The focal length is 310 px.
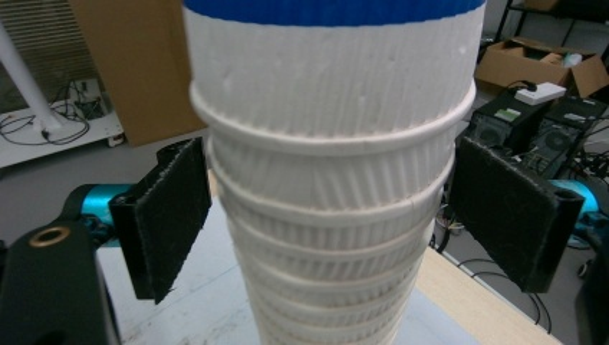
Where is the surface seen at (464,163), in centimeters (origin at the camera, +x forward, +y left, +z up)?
(9.8, -5.1, 0.3)

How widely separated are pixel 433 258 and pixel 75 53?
2.479 m

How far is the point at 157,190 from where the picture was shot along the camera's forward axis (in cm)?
7.3

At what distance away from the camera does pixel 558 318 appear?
3.607 feet

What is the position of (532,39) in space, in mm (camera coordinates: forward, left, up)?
(2574, -1895, 1101)

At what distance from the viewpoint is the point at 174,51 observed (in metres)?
1.525

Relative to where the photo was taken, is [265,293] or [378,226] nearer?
[378,226]

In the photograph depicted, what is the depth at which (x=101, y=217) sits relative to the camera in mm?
76

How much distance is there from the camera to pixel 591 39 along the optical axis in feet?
7.551

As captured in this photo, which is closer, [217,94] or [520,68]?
[217,94]

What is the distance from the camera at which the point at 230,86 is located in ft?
0.213

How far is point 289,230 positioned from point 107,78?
5.696 feet

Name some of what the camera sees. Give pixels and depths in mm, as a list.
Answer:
- cups (331, 178): 70 mm

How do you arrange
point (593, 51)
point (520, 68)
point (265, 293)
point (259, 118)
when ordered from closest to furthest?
point (259, 118) < point (265, 293) < point (520, 68) < point (593, 51)

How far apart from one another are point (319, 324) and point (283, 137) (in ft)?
0.250

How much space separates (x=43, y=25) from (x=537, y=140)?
272.6 centimetres

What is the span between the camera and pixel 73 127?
5.610 feet

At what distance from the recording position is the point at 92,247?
0.194ft
